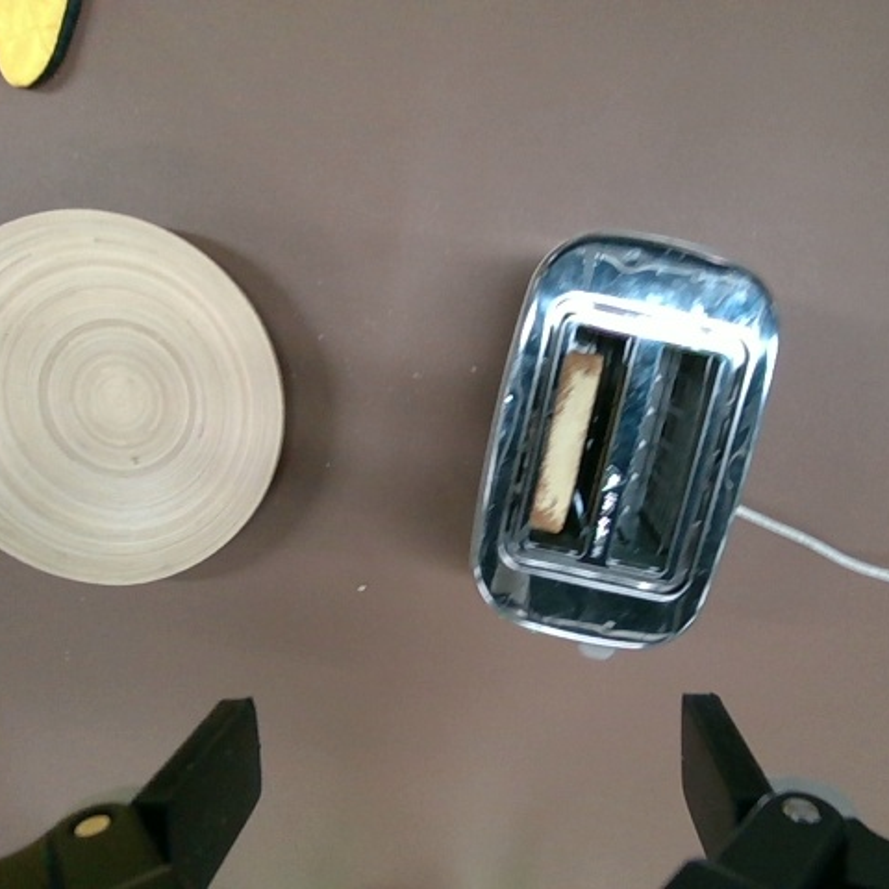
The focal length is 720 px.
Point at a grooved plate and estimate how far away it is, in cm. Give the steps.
Pixel: (102, 388)
Opposite edges: (101, 212), (101, 582)
Span in the image = 582 − 212 = 370 px
Physical span ≈ 30.6 cm
Depth = focal length × physical span ÷ span in the image = 720 × 30.6 ÷ 370 = 59.5 cm
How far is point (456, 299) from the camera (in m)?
0.588
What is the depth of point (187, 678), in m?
0.653
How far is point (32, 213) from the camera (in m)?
0.584
